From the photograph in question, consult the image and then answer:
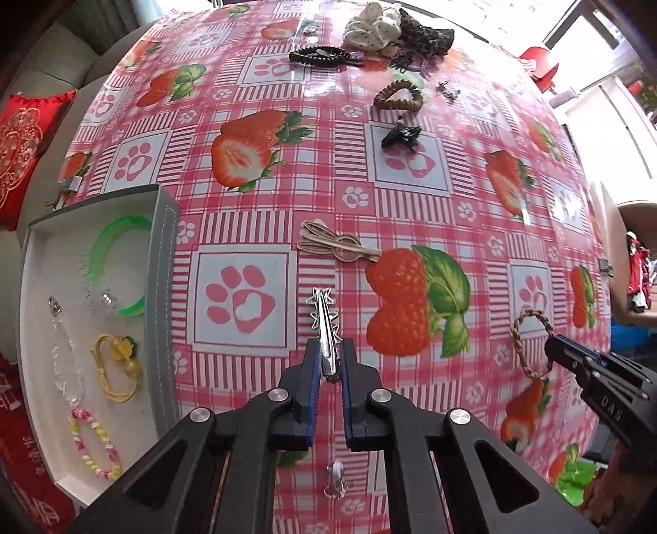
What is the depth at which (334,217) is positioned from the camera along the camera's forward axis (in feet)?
0.575

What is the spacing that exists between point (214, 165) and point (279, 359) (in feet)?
0.510

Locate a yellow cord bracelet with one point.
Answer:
(115,365)

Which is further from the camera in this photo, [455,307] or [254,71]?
[254,71]

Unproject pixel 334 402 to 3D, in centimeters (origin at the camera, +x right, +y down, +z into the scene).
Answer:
(0.2, 8.1, 15.5)

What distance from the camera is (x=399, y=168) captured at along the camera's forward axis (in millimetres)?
188

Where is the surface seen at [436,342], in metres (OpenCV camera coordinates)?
(0.076, 0.045, 0.168)

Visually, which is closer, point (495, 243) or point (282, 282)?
point (282, 282)

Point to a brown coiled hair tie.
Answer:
(398,96)

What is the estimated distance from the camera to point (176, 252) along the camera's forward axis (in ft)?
0.522

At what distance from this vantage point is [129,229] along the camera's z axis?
5.90 inches

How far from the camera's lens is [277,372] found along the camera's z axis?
0.154 meters

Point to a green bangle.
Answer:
(119,263)

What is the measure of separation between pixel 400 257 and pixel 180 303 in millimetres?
159

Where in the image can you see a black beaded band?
(320, 56)

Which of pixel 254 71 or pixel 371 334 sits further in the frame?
pixel 254 71

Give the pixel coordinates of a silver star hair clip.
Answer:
(325, 324)

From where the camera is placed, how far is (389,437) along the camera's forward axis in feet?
0.202

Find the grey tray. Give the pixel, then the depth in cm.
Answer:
(164, 255), 14.1 cm

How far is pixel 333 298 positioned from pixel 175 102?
0.850 feet

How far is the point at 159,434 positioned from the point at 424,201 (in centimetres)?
25.0

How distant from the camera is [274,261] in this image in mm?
165

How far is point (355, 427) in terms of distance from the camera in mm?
65
